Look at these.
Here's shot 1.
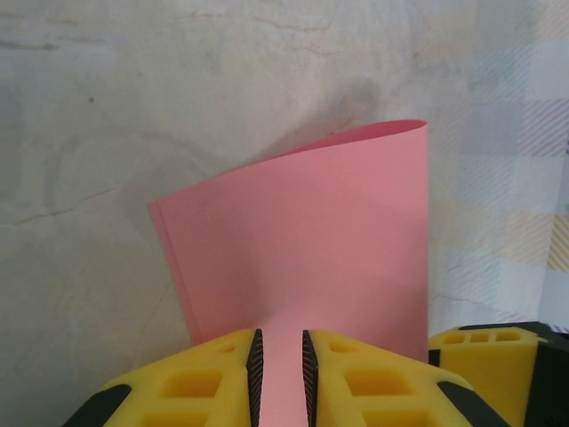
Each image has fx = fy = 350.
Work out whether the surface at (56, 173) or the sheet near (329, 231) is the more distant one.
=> the sheet near (329, 231)
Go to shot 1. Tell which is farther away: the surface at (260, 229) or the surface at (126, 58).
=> the surface at (260, 229)
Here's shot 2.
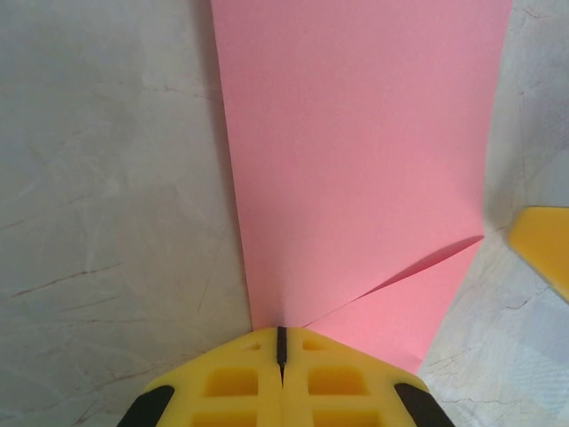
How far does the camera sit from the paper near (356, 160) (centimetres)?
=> about 9.1 centimeters
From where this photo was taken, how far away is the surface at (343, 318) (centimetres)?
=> about 10.6 centimeters
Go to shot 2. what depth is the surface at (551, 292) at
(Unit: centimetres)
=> about 19.5 centimeters
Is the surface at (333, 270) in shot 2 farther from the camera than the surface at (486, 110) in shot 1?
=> no
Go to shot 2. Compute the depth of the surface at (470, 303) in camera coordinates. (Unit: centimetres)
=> about 14.7 centimeters
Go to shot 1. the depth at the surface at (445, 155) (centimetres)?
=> about 17.9 centimeters
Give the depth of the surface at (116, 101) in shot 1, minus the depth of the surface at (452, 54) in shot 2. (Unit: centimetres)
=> -3.3 centimeters
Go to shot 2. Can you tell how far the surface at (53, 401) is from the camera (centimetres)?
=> about 6.7 centimeters
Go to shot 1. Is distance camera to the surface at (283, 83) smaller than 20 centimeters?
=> yes
